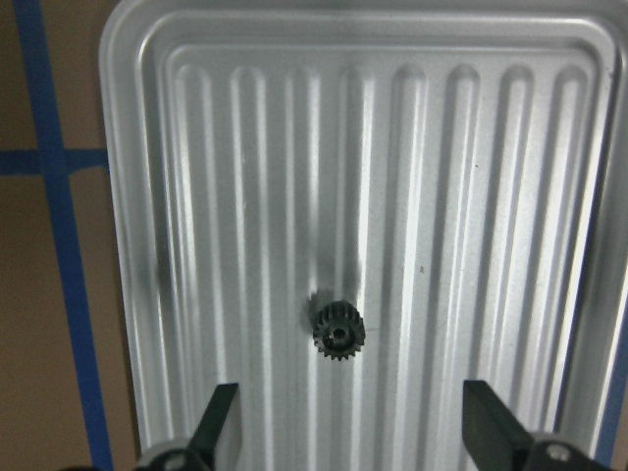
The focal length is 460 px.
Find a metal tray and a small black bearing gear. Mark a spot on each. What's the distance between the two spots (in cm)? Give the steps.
Metal tray: at (415, 162), depth ≈ 17.9 cm
Small black bearing gear: at (339, 324), depth ≈ 18.5 cm
Gap across the image ≈ 7.1 cm
Depth gap = 18.5 - 17.9 = 0.6 cm
Distance = √(gap across the image² + depth gap²) = √(7.1² + 0.6²) = 7.1 cm
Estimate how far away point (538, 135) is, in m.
0.18
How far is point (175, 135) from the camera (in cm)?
17.5
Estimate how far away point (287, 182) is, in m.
0.18
